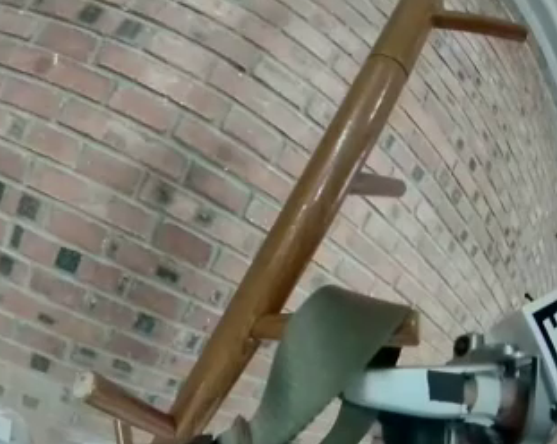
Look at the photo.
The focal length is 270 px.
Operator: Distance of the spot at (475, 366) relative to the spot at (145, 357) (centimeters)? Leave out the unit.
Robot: 52.6
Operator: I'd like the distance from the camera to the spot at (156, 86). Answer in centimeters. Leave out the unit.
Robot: 43.1
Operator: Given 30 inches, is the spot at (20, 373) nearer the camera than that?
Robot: yes
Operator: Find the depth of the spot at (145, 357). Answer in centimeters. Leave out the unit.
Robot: 44.3
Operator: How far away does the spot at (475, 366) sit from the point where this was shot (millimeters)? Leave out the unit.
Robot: 136
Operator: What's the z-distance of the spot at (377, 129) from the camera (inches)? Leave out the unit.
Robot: 7.2
